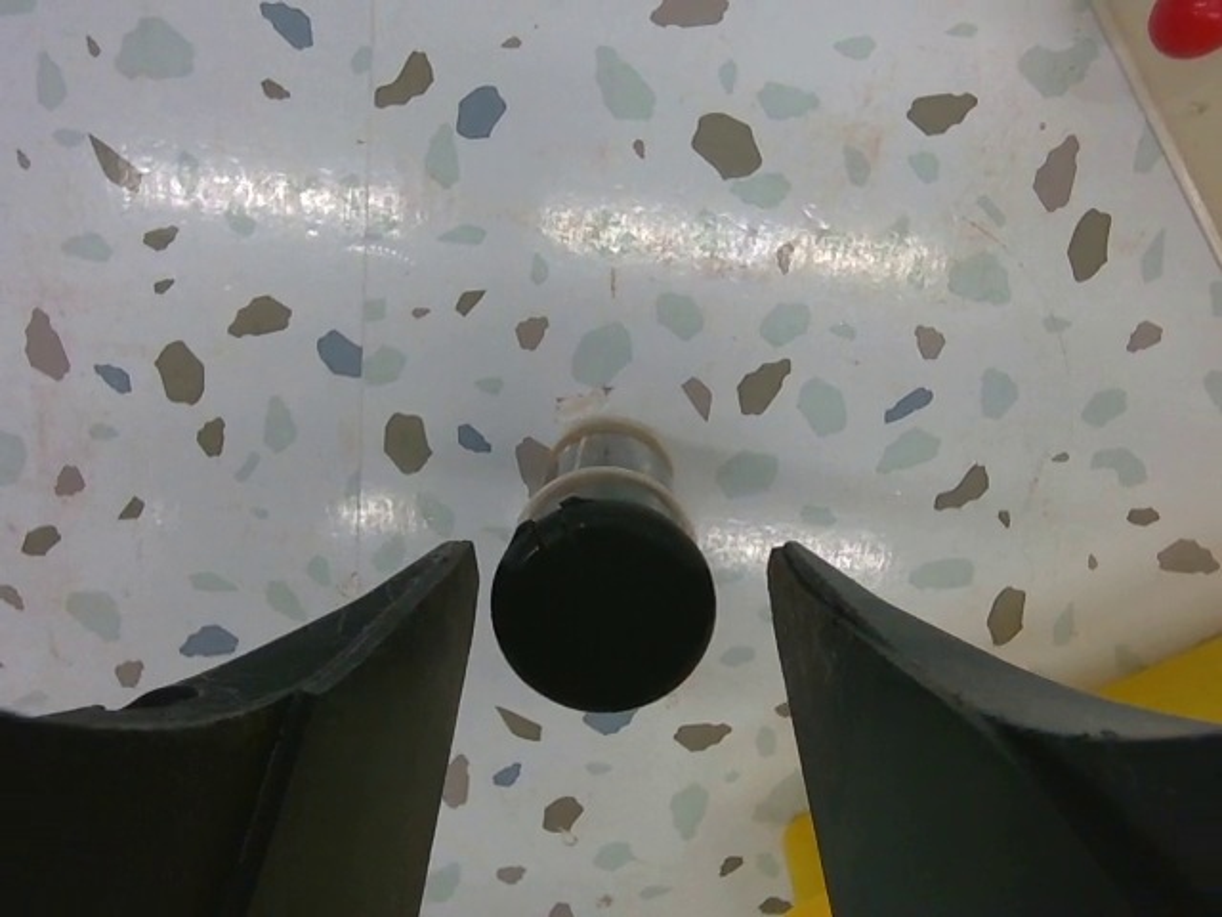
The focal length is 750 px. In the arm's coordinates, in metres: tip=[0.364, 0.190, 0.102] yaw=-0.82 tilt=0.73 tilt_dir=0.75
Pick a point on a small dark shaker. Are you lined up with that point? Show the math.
Small dark shaker: at (604, 595)
Spot straight below the gripper: (619, 560)
Offset right in the image: about -0.002 m
Offset up in the image: about -0.001 m
Image right, in the arm's axes = (cos(yaw), sin(yaw)) = (cos(-0.82), sin(-0.82)) = (0.682, -0.731)
Image up, in the arm's axes = (-sin(yaw), cos(yaw)) = (0.731, 0.682)
Move = offset right * image right + offset up * image up = -0.002 * (0.682, -0.731) + (-0.001) * (0.731, 0.682) = (-0.002, 0.001) m
Target = tip + move = (0.364, 0.190) + (-0.002, 0.001) = (0.362, 0.191) m
Distance to move = sqrt((-0.002)^2 + 0.001^2) = 0.002 m
Lined up (within 0.02 m)? 0.002 < 0.02, so yes
